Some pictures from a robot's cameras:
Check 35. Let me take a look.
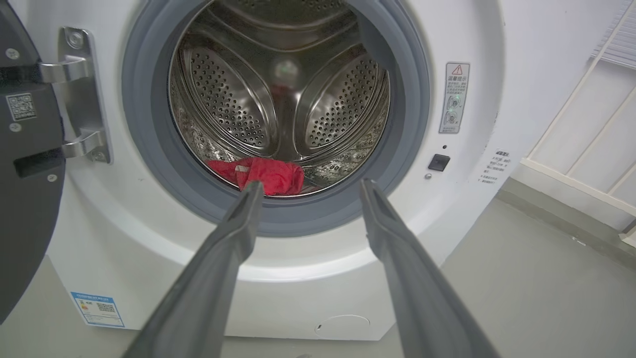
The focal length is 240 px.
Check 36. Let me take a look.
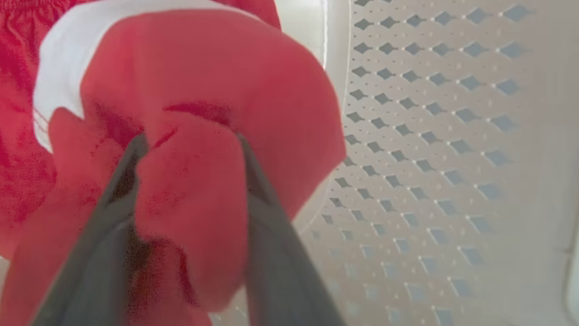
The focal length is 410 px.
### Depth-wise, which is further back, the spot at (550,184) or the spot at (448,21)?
The spot at (448,21).

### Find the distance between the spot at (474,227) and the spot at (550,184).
Approximately 32 mm.

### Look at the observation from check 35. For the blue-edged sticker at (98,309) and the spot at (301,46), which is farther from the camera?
The spot at (301,46).

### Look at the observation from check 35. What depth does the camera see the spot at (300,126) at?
Approximately 686 mm.

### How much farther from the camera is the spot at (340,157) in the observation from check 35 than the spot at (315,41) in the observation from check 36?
451 mm.

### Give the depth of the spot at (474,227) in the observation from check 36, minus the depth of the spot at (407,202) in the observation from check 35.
-178 mm.

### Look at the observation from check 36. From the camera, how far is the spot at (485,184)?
Approximately 172 mm.

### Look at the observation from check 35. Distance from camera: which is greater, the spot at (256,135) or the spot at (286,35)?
The spot at (256,135).

